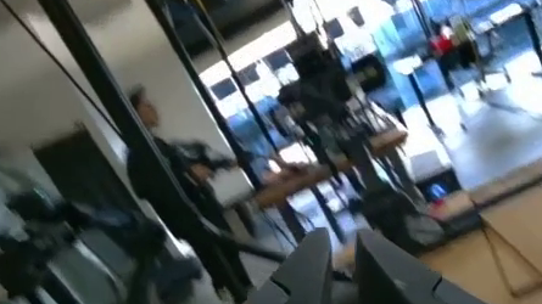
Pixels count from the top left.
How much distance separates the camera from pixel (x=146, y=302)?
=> 0.91 m
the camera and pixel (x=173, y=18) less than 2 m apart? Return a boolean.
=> False
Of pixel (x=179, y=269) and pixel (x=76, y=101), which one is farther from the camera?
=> Pixel (x=76, y=101)
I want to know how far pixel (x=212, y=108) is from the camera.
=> 3.49 m
